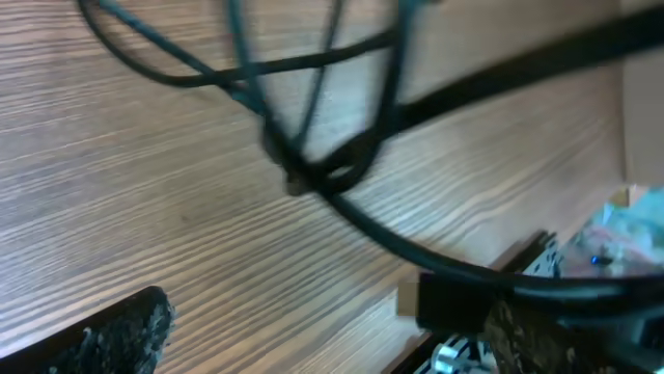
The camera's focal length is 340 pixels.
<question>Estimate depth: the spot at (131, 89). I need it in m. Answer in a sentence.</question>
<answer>It's about 0.206 m away.</answer>
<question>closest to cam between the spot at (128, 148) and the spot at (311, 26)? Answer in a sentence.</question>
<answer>The spot at (128, 148) is closer to the camera.</answer>
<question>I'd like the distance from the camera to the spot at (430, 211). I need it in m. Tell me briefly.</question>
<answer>Looks like 0.374 m.</answer>
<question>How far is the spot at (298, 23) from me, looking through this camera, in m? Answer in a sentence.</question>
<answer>It's roughly 0.268 m from the lens.</answer>
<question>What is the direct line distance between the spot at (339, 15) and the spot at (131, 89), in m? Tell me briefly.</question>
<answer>Straight line: 0.178 m.</answer>
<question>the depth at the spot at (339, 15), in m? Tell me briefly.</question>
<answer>Looks like 0.289 m.</answer>
